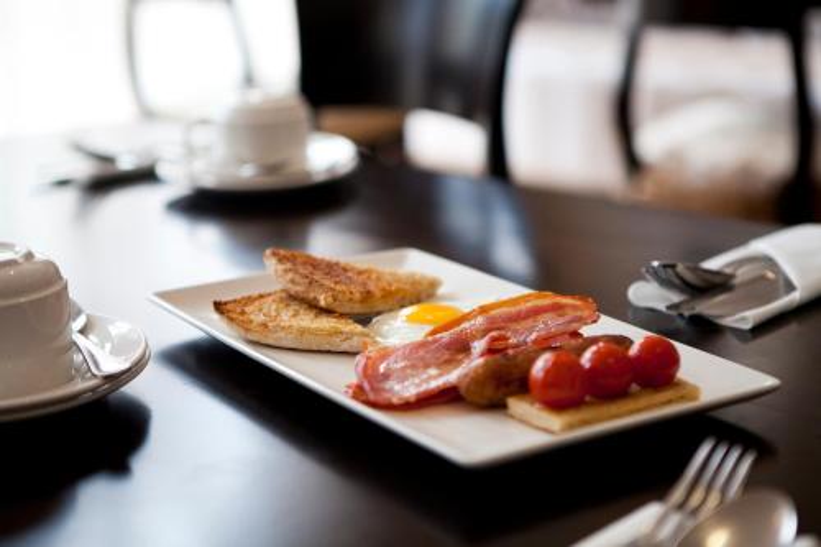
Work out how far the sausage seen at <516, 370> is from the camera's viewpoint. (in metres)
around 0.891 metres

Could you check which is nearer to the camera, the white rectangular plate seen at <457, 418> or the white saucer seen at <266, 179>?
the white rectangular plate

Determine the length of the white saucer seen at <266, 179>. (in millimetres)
around 164 millimetres

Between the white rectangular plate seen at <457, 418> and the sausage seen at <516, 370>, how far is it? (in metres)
around 0.038 metres

